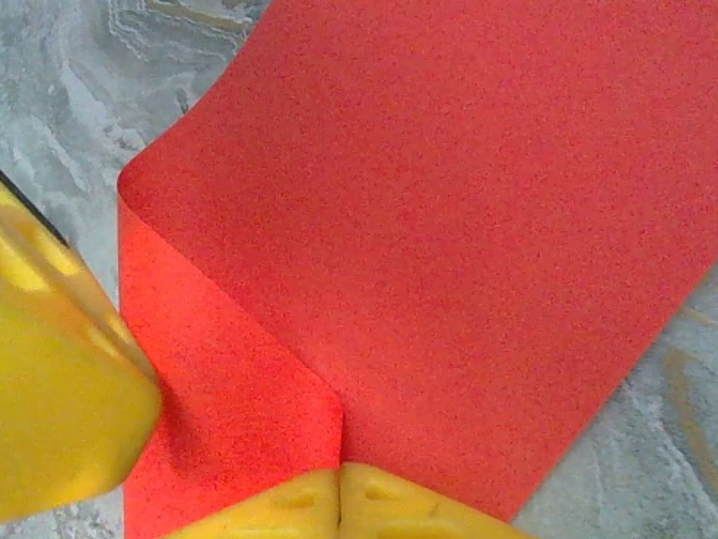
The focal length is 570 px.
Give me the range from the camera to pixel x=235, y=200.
Approximately 11.5cm.
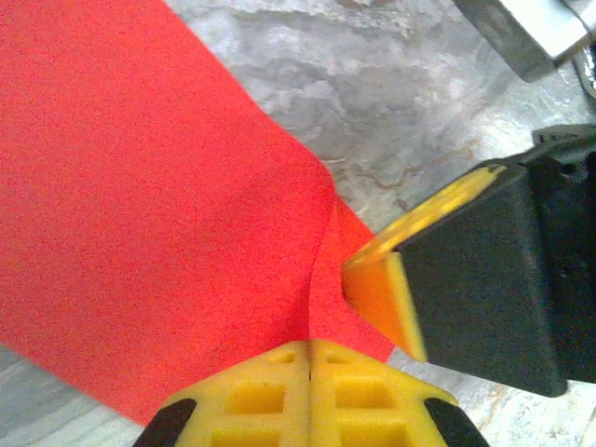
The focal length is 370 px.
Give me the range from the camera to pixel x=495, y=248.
Approximately 9.1cm.
